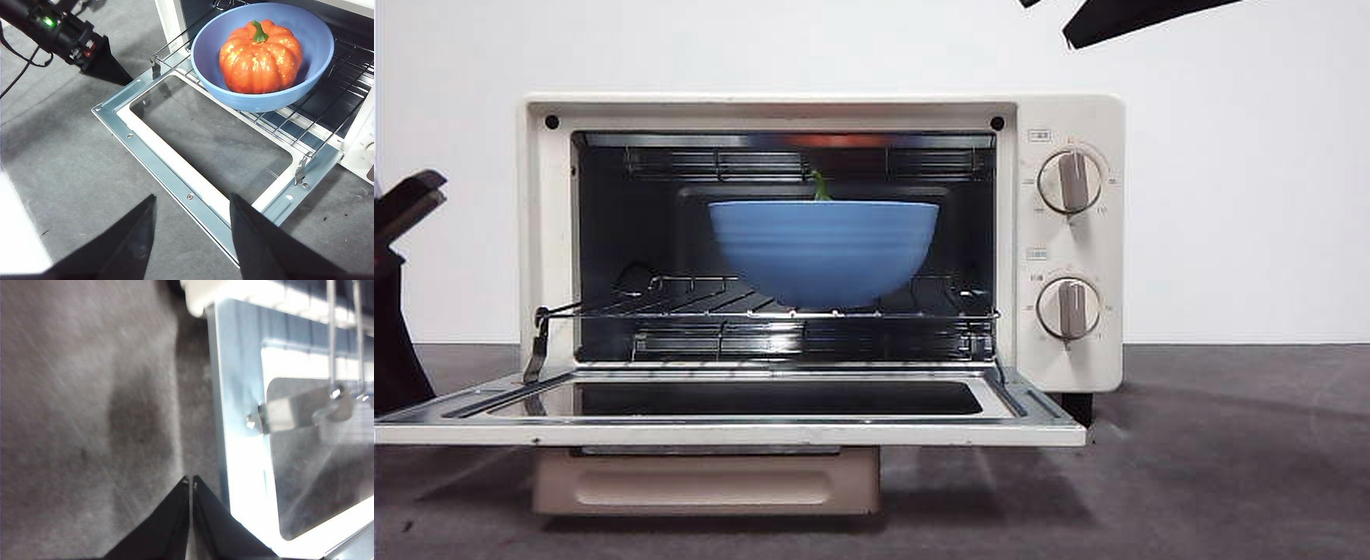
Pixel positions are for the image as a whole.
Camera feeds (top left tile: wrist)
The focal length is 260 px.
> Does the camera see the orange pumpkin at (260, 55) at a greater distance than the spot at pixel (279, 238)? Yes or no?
yes
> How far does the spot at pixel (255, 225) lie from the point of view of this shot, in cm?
Maybe 8.9 cm.
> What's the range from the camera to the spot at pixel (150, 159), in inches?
12.5 in or so.
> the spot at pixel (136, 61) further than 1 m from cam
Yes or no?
no
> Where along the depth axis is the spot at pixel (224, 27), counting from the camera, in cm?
Looks like 29.5 cm.
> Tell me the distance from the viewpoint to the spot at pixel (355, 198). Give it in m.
Around 0.294 m.
